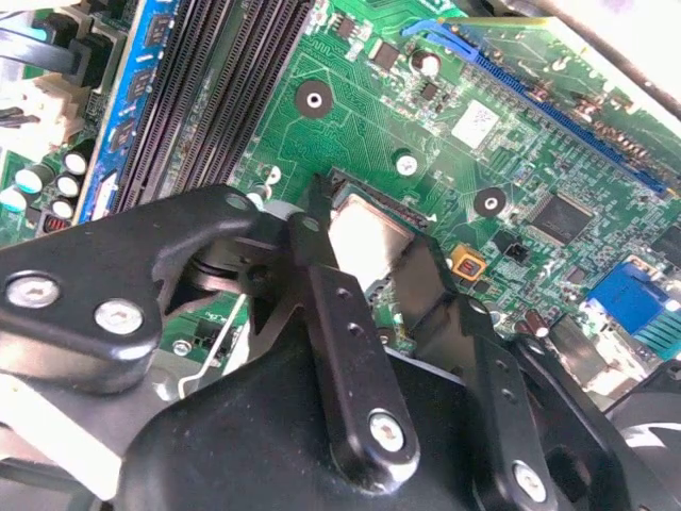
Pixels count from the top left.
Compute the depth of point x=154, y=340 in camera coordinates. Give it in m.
0.065 m
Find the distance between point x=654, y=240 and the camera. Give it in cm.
17.1 cm
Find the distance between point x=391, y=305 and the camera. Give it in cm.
17.9 cm
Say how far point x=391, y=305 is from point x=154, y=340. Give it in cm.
12.5 cm
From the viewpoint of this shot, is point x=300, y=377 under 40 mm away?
no
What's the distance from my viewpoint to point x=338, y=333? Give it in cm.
7.9 cm
